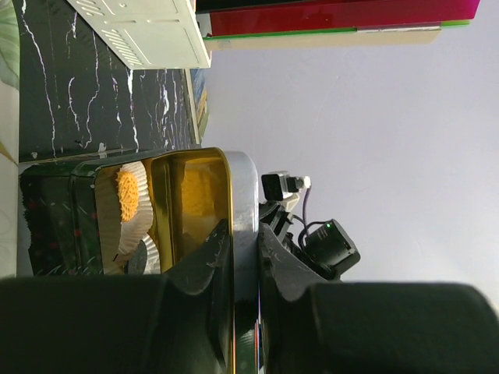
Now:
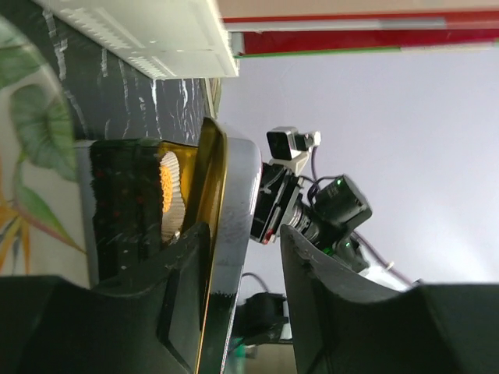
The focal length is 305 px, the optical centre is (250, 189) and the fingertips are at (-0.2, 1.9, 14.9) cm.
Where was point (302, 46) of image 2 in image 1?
[267, 27]
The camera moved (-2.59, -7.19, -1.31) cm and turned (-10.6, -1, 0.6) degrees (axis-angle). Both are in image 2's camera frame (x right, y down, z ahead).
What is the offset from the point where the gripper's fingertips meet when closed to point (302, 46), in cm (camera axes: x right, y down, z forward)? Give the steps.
Match in image 1: (267, 27)
Lens distortion: small
Corrected for the turn = (267, 27) rotated by (10.6, 1, -0.6) degrees = (273, -55)
Disparity in y = -55 - 46 = -101 px
Pixels from centre = -55 - 189 = -244 px
Depth = (focal length × move down - pixels from centre × move ahead) / disparity = (305 × (-7.19) - (-244) × (-1.31)) / (-101) = (-2192.95 - 319.64) / (-101) = -2512.59 / (-101) = 24.9 cm
Right of the camera = (x - centre x) × depth / focal length = (302 - 250) × 24.9 / 305 = 4.2 cm
Down from the camera = (y - centre y) × depth / focal length = (46 - 189) × 24.9 / 305 = -11.7 cm
From the fingertips = (right, down, depth) - fingertips = (4.2, -11.7, 24.9) - (-0.2, 1.9, 14.9) = (4.4, -13.6, 10.0) cm
If I closed now, would that point be between the fingertips? no
